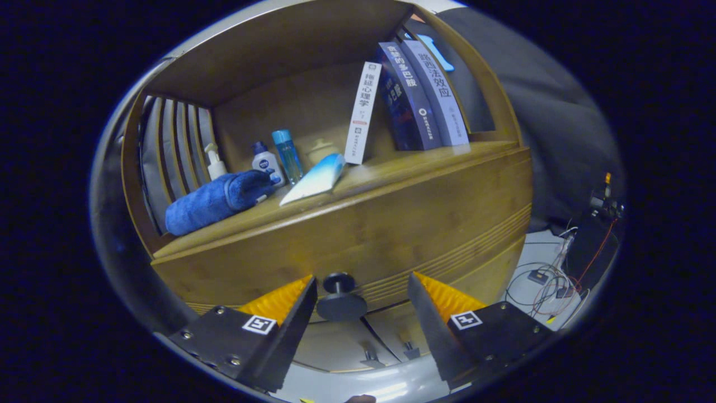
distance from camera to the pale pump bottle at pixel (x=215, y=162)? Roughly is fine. 309 millimeters.
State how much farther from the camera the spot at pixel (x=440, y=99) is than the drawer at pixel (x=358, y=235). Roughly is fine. 71 millimeters.
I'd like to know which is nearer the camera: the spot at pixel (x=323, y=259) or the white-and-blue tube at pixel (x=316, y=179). The spot at pixel (x=323, y=259).
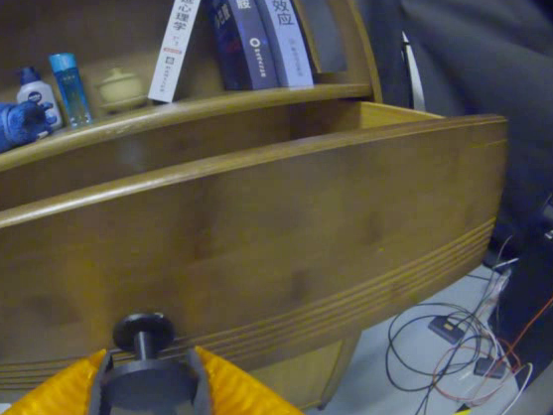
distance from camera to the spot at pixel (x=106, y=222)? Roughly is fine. 110 millimeters.
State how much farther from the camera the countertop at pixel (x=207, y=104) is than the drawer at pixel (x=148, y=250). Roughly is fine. 131 millimeters.
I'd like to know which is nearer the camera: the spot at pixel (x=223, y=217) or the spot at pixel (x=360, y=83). The spot at pixel (x=223, y=217).
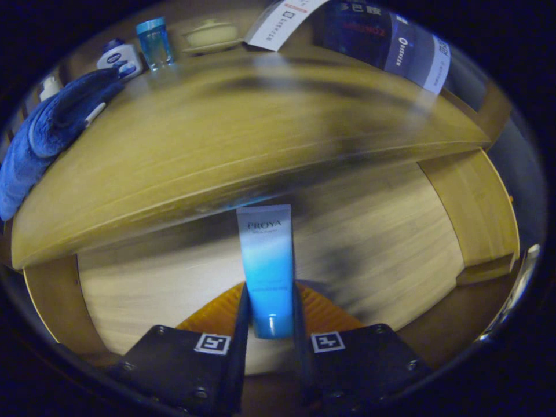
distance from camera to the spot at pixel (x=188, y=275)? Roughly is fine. 142 millimeters.
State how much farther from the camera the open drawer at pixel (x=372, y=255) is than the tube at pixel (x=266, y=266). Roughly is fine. 22 millimeters.
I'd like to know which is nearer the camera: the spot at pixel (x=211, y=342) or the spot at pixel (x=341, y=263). The spot at pixel (x=211, y=342).
